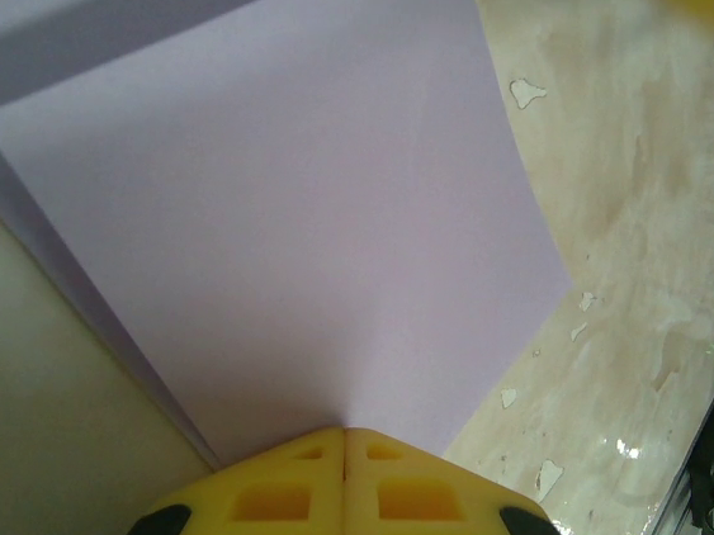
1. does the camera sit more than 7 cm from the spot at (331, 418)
yep
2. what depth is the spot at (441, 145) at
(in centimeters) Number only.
10.5
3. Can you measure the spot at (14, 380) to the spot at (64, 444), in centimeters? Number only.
1.1
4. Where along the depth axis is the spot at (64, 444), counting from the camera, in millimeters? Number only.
63
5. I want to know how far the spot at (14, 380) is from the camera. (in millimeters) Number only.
58
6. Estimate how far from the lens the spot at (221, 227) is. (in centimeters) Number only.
7.4
